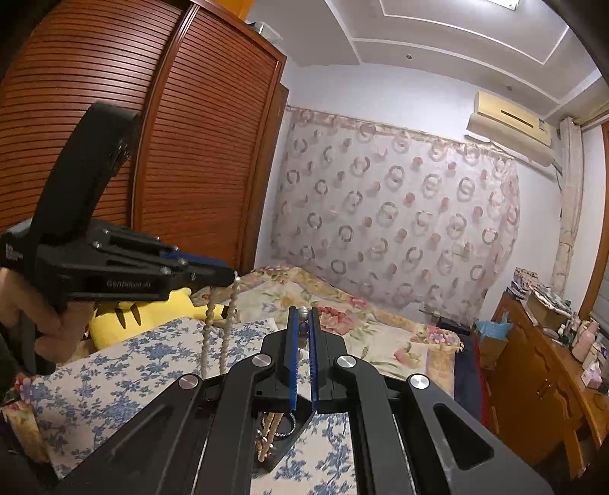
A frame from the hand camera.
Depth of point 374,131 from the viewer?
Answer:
It's 181 centimeters away.
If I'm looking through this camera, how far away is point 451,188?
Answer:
162 centimeters.
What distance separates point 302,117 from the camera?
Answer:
Roughly 206 centimeters from the viewpoint.
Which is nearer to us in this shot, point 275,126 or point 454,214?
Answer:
Should be point 454,214.
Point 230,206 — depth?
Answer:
I'd say 123 centimeters.
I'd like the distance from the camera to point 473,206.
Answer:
155 centimeters or so.
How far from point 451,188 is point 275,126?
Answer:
Looks like 171 centimeters.
